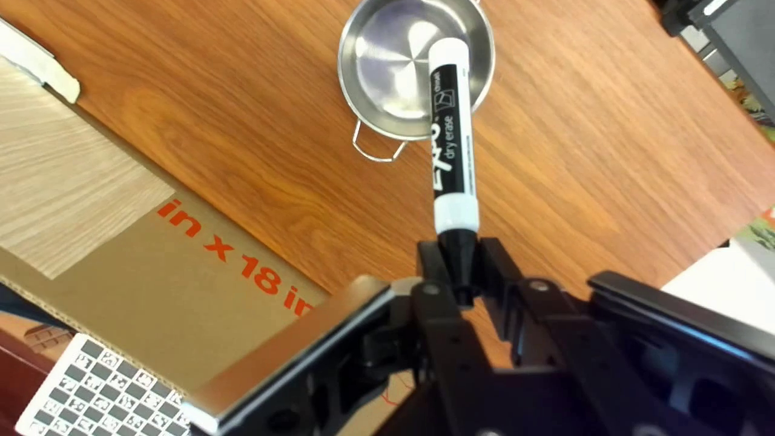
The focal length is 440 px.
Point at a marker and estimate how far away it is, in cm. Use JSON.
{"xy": [456, 204], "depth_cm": 17.2}
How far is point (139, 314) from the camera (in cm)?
27.4
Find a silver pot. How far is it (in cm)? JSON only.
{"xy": [394, 28], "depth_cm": 32.2}
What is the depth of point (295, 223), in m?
0.392
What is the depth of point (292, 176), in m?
0.376
